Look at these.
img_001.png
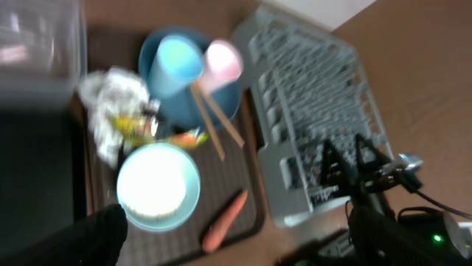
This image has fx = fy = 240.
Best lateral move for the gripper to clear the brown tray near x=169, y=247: right.
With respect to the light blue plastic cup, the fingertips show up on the right side of the frame.
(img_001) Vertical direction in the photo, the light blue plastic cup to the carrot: down.
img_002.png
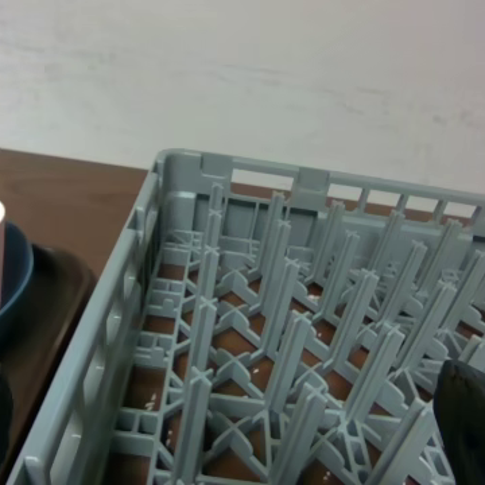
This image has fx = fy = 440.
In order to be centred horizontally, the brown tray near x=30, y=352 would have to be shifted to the right.
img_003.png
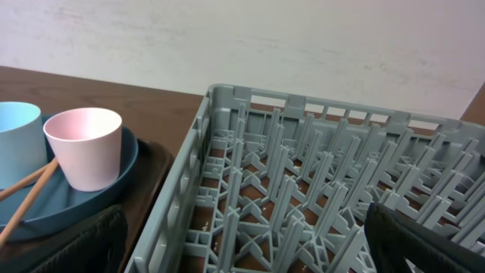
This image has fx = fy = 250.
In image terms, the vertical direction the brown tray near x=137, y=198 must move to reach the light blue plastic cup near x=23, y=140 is up.
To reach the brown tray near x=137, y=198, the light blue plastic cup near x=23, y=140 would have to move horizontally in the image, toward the right.
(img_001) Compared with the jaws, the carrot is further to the left in the image.
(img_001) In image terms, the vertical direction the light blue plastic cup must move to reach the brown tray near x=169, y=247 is down.
